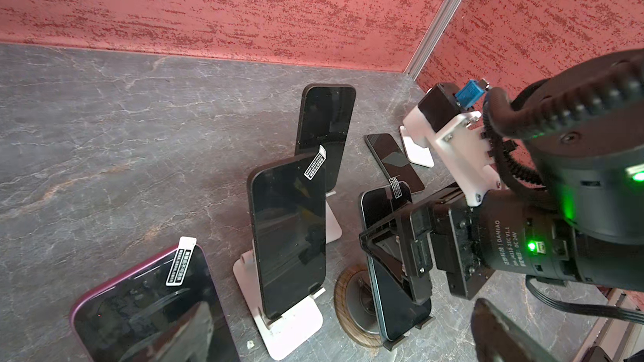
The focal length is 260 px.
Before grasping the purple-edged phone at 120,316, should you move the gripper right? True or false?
False

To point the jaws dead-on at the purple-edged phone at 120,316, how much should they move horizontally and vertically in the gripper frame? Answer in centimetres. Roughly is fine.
left: 13; down: 6

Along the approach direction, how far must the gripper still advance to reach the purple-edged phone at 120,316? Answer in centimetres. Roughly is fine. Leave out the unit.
4

